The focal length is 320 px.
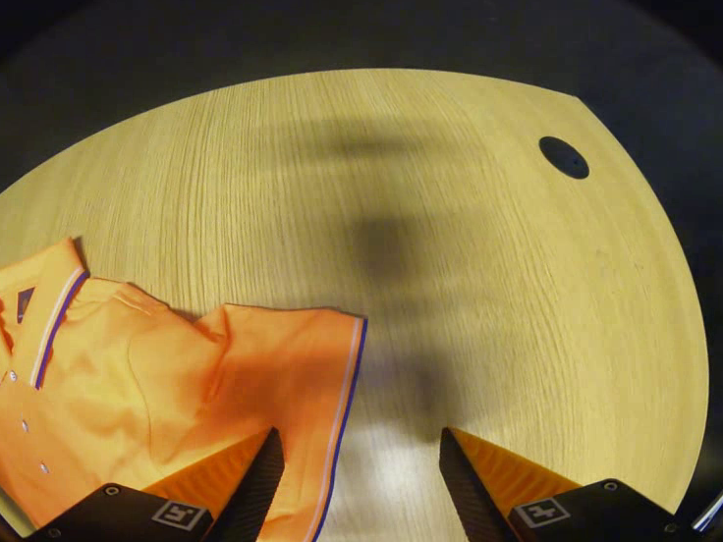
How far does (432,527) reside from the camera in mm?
117

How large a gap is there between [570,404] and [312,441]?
15.7cm

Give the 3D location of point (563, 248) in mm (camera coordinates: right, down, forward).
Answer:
(141, -22, 190)

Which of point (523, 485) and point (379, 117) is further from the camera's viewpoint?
point (379, 117)

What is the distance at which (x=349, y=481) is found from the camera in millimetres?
129

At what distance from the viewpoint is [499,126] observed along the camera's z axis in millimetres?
237

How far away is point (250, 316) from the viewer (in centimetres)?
16.1

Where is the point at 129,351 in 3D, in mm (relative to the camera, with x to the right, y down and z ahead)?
(-141, 50, 148)

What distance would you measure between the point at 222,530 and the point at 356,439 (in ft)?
0.313

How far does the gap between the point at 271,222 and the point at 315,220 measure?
0.027 metres

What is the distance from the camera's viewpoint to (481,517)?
0.216ft

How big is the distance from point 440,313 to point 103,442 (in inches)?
9.15

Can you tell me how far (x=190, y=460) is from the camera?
4.91 inches

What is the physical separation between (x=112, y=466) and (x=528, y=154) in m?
0.405

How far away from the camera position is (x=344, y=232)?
18.4 centimetres

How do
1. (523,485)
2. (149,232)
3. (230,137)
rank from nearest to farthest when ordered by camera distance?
(523,485), (149,232), (230,137)

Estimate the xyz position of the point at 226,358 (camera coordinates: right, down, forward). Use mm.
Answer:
(-72, 52, 151)

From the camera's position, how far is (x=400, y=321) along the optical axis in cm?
16.5

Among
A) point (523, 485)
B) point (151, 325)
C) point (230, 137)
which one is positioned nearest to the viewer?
point (523, 485)

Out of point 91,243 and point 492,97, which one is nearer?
point 91,243

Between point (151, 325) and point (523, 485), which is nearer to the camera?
point (523, 485)

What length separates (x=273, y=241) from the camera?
7.06 inches

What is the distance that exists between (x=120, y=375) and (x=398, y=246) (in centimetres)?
19.3
